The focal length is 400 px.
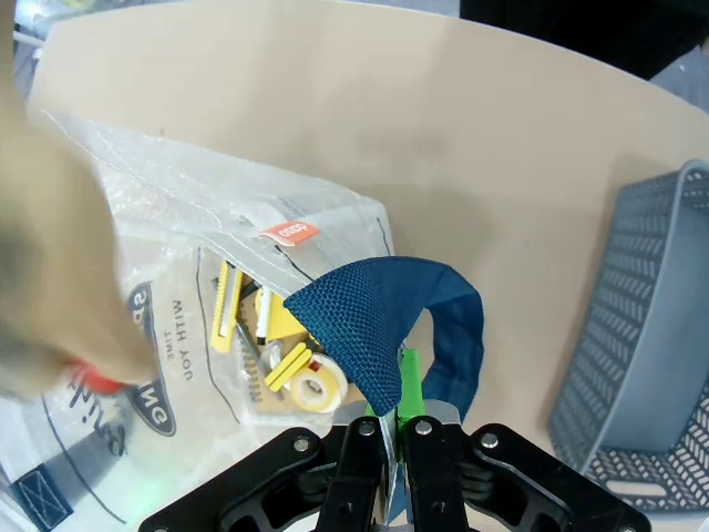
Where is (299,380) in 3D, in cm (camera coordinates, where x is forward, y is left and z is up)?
(32.2, 4.0, -8.4)

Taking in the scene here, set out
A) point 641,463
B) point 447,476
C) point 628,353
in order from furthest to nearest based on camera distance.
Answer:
1. point 641,463
2. point 628,353
3. point 447,476

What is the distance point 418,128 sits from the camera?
15.04 inches

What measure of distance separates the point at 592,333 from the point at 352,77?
13.78 inches

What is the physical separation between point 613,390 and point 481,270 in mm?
174

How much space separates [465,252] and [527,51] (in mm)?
223

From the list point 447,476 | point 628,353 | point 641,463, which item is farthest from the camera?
point 641,463

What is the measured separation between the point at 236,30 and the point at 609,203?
18.47 inches

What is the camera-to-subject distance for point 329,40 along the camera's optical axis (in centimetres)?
39.6

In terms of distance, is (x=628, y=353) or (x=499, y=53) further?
(x=499, y=53)

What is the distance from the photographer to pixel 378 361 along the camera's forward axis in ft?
0.368

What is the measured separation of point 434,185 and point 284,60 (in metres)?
0.225

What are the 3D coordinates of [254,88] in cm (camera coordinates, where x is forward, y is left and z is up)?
(42.5, 10.9, 22.0)

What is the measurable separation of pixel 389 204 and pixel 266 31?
26.1 cm

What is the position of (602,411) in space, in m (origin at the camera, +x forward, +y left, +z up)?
(0.251, -0.191, -0.101)

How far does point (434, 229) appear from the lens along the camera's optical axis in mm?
388

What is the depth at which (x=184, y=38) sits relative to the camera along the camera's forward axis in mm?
443

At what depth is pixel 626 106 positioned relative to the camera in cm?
31.9

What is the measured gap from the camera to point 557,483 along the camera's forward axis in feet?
0.247

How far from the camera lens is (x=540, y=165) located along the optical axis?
35.3 cm

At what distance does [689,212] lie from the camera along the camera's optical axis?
30.9 cm

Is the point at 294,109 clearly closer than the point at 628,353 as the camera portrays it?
No

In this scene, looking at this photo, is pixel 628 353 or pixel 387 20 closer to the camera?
pixel 628 353
